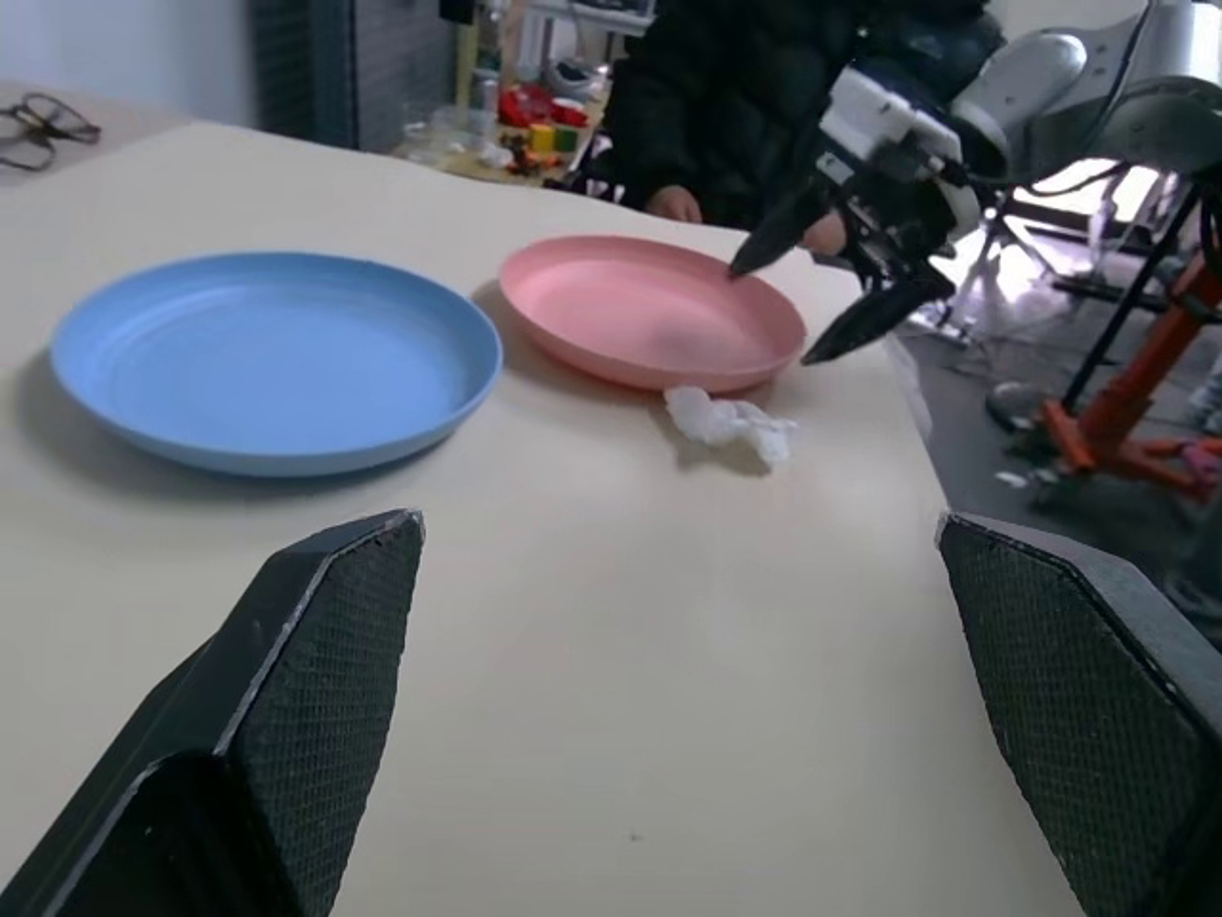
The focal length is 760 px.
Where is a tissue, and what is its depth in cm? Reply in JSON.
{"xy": [711, 421], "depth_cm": 36.4}
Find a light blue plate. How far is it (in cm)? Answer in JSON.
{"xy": [235, 363], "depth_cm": 34.4}
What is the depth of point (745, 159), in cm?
103.5
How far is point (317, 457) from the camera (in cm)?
27.6
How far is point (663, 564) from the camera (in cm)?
29.4
